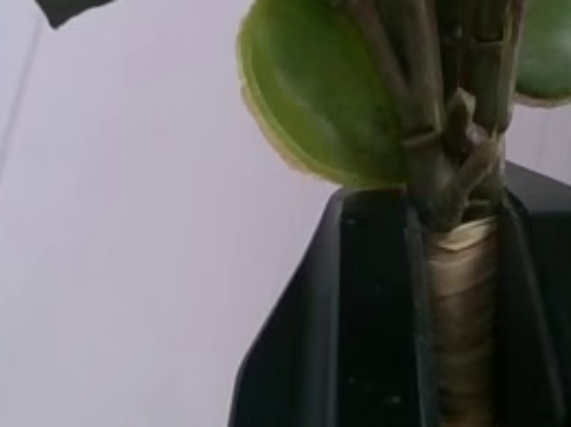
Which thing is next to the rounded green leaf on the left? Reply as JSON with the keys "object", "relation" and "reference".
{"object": "plant stems", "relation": "next to", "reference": "rounded green leaf"}
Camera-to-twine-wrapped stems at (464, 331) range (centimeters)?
8.7
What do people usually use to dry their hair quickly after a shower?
A hair dryer
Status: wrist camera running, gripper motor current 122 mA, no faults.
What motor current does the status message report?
The gripper motor current is 122 mA.
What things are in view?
There are rounded green leaves, stems, a tan wrapping, dark angular shapes and a pale surface.
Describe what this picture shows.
A close-up of a plant-like bundle with rounded green leaves and a tan wrapped lower part, set between dark shapes against a pale background.
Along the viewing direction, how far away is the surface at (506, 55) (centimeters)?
8.5
